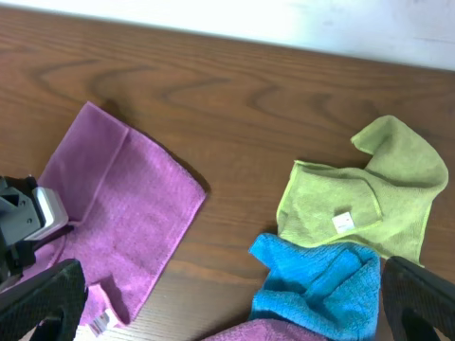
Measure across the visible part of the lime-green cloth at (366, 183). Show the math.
Real span ≈ 16.6 cm
Opposite edges: (346, 241), (390, 116)
Span in pixels = sqrt((390 - 346)^2 + (241 - 116)^2) = 133 px
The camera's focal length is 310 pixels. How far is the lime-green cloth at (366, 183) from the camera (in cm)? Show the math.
Distance from the camera = focal length * real span / span in pixels = 310 * 16.6 / 133 = 38.7 cm
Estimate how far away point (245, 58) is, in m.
0.465
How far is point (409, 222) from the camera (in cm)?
38.3
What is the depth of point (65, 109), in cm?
45.6
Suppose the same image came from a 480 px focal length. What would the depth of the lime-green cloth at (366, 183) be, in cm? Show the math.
Distance from the camera = focal length * real span / span in pixels = 480 * 16.6 / 133 = 59.9 cm
